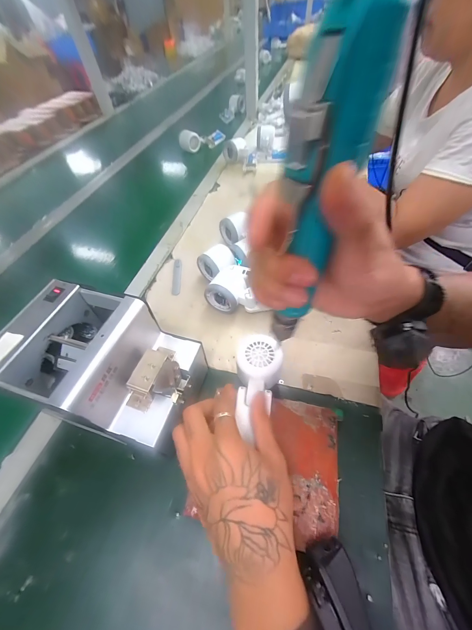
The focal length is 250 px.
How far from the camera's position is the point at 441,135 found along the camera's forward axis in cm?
45.5

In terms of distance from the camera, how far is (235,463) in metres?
0.202

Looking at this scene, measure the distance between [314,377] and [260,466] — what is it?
6.99 inches

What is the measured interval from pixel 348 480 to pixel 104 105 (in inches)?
61.04

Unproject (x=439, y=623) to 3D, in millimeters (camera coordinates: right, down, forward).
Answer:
(237, 359, 292)

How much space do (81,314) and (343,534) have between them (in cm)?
37.0

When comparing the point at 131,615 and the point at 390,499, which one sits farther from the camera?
the point at 390,499

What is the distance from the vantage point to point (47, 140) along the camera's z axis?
1007 millimetres

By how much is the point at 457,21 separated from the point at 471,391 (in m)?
1.168

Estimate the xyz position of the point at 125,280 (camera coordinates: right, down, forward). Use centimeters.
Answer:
(-69.8, -21.7, 158.9)

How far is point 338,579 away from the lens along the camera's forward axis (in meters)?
0.188

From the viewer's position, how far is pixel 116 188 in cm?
123.2

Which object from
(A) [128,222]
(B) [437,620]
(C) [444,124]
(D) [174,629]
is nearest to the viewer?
(D) [174,629]

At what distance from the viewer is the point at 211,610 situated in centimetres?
22.7

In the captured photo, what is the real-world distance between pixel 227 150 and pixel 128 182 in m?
0.745

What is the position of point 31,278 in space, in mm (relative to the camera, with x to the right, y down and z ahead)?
(-1047, -186, 1283)

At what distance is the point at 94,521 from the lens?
273 mm

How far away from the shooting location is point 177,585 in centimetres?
23.8

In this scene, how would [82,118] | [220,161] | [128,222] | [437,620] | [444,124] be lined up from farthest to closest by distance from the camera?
1. [128,222]
2. [82,118]
3. [220,161]
4. [444,124]
5. [437,620]

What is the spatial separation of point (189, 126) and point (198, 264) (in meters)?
1.456

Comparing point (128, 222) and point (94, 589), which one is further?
point (128, 222)

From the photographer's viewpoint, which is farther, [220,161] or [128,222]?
[128,222]

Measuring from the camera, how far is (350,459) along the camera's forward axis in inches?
11.56
